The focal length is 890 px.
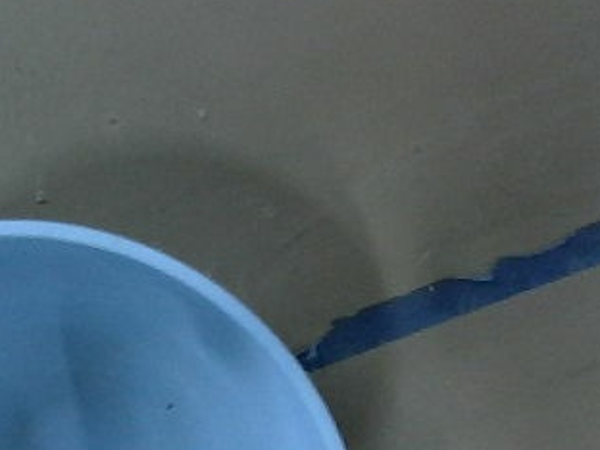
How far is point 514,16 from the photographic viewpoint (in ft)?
0.884

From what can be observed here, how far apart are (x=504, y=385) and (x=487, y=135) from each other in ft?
0.244

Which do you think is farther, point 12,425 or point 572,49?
point 572,49

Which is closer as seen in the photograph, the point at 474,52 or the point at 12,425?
the point at 12,425

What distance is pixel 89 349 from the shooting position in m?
0.242

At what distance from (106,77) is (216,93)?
0.033 meters

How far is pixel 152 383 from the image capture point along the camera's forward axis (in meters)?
0.246

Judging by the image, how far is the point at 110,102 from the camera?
0.264 metres

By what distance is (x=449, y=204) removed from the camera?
26.8cm

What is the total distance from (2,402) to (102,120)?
8.8 centimetres

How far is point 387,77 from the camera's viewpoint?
0.876 feet

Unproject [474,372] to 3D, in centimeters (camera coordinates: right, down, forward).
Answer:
(5.2, 4.4, 26.9)

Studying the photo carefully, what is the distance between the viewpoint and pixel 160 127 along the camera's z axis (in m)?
0.265

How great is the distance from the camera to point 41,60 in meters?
0.263

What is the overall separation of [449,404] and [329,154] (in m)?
0.083

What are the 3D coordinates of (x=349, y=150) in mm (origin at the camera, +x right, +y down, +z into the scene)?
(14, -22, 267)

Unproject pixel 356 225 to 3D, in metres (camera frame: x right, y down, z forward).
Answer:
(0.017, 0.000, 0.267)

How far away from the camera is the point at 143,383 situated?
0.247m

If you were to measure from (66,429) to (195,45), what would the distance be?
0.119m

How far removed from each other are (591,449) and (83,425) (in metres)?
0.151
